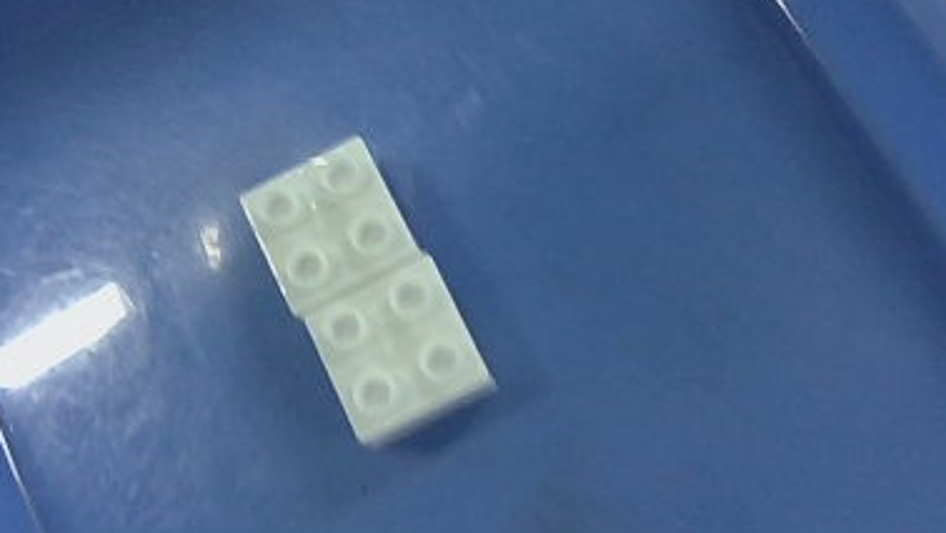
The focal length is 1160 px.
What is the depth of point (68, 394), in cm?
28.3
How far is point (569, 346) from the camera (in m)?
0.27
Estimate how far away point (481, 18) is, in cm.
29.6
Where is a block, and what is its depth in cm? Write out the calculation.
Position in the image: (401, 361)
Opposite edges: (364, 286), (430, 418)
Size in pixels = √((430 - 364)² + (418 - 286)²) = 148 px
Actual size ≈ 3.3 cm
Depth = focal length × actual size / size in pixels = 1160 × 3.3 / 148 = 25.9 cm
